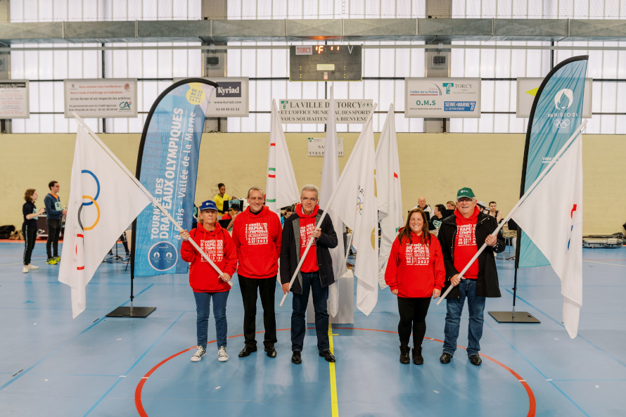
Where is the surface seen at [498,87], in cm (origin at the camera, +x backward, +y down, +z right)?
(-1416, -424, 649)

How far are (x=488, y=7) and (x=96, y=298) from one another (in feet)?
47.4

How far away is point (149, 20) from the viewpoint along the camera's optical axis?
13992mm

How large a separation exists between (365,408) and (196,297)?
2.06 metres

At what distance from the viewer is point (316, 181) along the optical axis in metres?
14.3

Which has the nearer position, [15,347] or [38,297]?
[15,347]

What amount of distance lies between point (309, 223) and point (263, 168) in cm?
1014

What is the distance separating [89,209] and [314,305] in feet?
8.53

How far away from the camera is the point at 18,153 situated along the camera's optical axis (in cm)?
1435

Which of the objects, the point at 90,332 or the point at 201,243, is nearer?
the point at 201,243

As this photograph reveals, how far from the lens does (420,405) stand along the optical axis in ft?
11.3

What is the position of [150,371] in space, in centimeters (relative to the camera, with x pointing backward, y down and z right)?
(-409, 165, -164)

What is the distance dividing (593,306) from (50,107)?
16938 mm

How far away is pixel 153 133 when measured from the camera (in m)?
5.67

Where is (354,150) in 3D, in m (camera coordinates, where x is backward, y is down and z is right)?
(-4.54, -0.65, 0.47)

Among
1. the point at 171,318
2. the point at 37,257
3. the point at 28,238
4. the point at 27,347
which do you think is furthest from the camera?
the point at 37,257

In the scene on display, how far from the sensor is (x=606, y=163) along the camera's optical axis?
1391cm

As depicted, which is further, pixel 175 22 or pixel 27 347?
pixel 175 22

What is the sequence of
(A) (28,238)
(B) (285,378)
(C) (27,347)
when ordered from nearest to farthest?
(B) (285,378) < (C) (27,347) < (A) (28,238)

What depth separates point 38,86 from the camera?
1460cm

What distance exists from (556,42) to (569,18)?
117 centimetres

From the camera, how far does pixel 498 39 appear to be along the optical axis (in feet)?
41.1

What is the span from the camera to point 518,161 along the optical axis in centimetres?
1406
